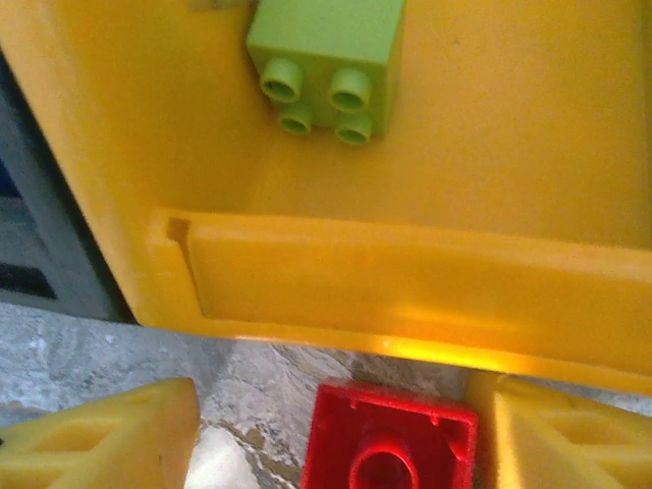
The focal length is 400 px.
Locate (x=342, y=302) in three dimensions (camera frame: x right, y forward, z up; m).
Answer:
(0.003, 0.068, -0.010)

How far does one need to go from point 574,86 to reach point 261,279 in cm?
9.9

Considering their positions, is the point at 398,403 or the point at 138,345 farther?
the point at 138,345

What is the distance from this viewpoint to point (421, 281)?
6.3 centimetres

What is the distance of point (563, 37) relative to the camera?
0.358ft

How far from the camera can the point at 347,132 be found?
104 mm

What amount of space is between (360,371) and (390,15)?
0.272ft

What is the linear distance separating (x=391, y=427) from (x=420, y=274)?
0.05 metres

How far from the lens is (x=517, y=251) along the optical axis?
2.27 inches

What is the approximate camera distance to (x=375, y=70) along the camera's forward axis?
3.24 inches

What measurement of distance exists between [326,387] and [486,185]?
65 millimetres

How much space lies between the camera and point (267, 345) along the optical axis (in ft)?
0.35

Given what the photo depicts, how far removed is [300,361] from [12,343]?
0.09m

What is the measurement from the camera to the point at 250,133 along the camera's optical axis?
95 mm

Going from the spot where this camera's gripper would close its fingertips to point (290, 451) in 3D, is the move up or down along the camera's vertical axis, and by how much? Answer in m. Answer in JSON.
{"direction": "down", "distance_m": 0.017}

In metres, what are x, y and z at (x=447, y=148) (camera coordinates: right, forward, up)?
(0.032, 0.106, 0.026)

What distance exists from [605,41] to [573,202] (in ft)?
0.15

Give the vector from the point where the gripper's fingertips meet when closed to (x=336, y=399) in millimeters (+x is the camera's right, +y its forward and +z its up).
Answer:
(1, 5, -3)

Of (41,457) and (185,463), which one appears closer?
(41,457)

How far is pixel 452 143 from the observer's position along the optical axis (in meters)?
0.11

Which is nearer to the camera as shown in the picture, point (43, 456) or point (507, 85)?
point (43, 456)

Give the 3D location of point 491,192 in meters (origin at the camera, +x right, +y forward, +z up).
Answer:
(0.042, 0.102, 0.014)

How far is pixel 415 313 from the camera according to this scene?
67 millimetres

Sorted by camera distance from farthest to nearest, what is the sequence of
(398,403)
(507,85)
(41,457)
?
(507,85) > (398,403) > (41,457)

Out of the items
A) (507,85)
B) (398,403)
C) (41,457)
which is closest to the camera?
(41,457)

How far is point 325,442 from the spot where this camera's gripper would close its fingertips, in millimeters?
12

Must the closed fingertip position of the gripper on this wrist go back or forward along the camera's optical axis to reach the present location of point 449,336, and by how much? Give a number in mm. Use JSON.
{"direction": "back", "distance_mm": 24}
